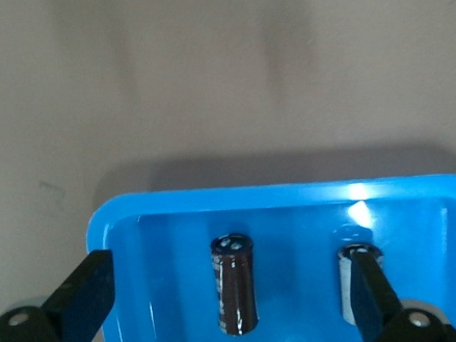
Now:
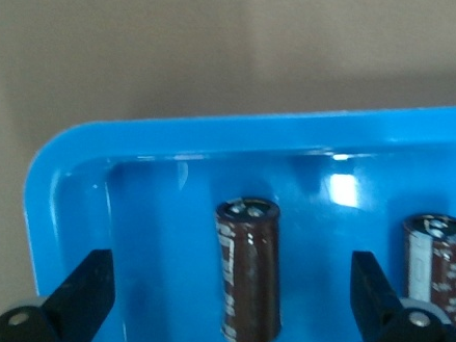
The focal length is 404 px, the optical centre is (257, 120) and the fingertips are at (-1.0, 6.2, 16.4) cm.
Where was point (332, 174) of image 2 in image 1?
[290, 219]
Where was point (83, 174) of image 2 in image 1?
[123, 225]
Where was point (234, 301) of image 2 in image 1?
[224, 305]
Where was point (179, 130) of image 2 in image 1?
[183, 200]
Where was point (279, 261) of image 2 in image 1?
[254, 278]
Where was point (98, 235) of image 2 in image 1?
[133, 263]
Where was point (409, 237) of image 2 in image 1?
[339, 261]
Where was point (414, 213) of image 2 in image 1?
[347, 243]
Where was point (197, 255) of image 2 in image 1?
[199, 275]
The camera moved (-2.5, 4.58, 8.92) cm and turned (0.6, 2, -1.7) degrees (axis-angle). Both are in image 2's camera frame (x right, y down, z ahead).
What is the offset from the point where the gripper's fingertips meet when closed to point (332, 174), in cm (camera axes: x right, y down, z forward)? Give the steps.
Match in image 1: (290, 219)
Lens distortion: small
With the camera's turn undone = (290, 219) rotated by (-0.6, -2, 1.7) degrees = (273, 224)
Shift in x = 273 - 332 = -59 px
Pixels from centre = 273 - 257 = 16 px
Depth = (focal length * move right - pixels from centre * move ahead) / shift = (404 * (-2.5) - 16 * 8.92) / (-59) = (-1010 - 142.72) / (-59) = -1152.72 / (-59) = 19.5 cm
Right of the camera = (x - centre x) * depth / focal length = (332 - 257) * 19.5 / 404 = 3.6 cm
Down from the camera = (y - centre y) * depth / focal length = (174 - 120) * 19.5 / 404 = 2.6 cm
From the fingertips = (right, down, depth) - fingertips = (3.6, 2.6, 19.5) - (-1.0, 6.2, 16.4) = (4.6, -3.6, 3.1) cm
Is that point where the fingertips would close? no
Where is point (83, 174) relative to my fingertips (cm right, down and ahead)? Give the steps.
Match in image 1: (123, 225)
Lens distortion: small
With the camera's turn undone = (123, 225) rotated by (-0.6, -2, 1.7) degrees = (104, 227)
Shift in y = 227 - 174 = 53 px
Pixels from centre = 227 - 120 = 107 px
Depth = (focal length * move down - pixels from centre * move ahead) / shift = (404 * 4.58 - 107 * 8.92) / 53 = (1850.32 - 954.44) / 53 = 895.88 / 53 = 16.9 cm
Right of the camera = (x - centre x) * depth / focal length = (83 - 257) * 16.9 / 404 = -7.3 cm
Down from the camera = (y - centre y) * depth / focal length = (174 - 120) * 16.9 / 404 = 2.3 cm
From the fingertips = (right, down, depth) - fingertips = (-7.3, 2.3, 16.9) - (-1.0, 6.2, 16.4) = (-6.3, -3.9, 0.5) cm
Is that point where the fingertips would close? no
